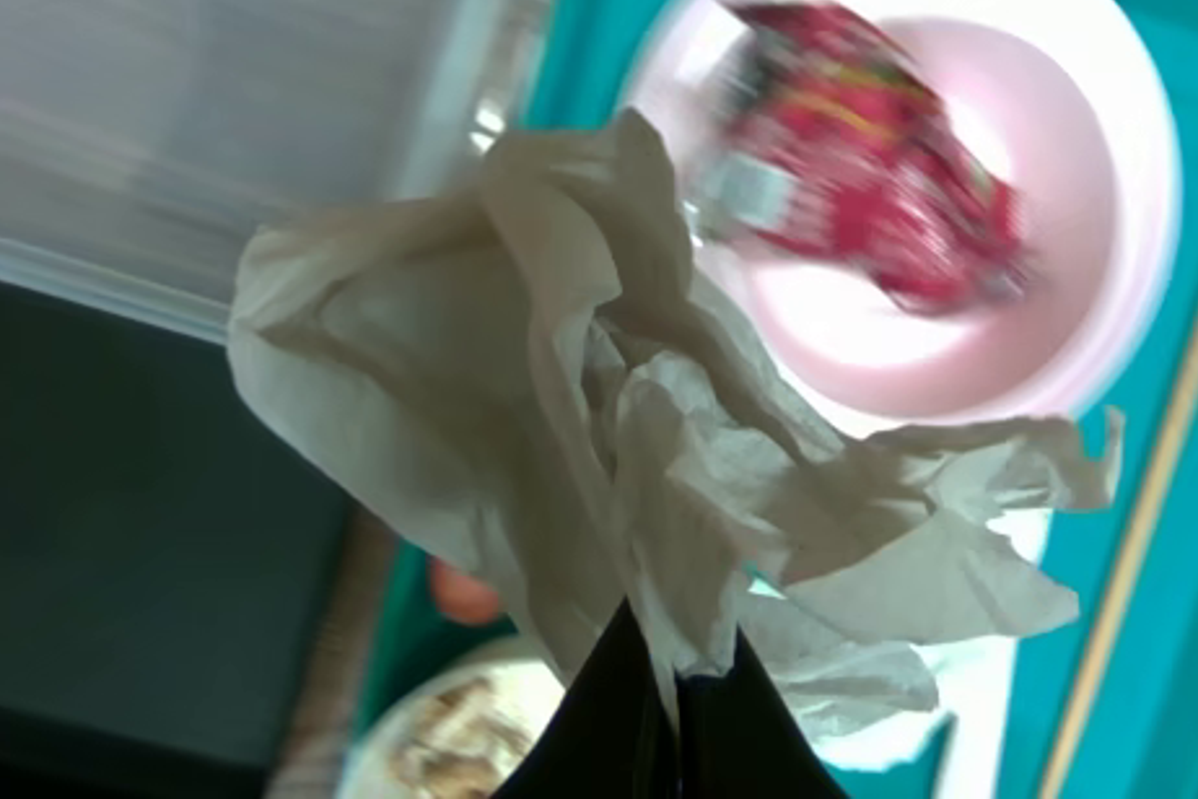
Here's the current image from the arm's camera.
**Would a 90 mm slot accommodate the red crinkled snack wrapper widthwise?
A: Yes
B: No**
A

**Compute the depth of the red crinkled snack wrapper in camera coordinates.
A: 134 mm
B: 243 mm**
B

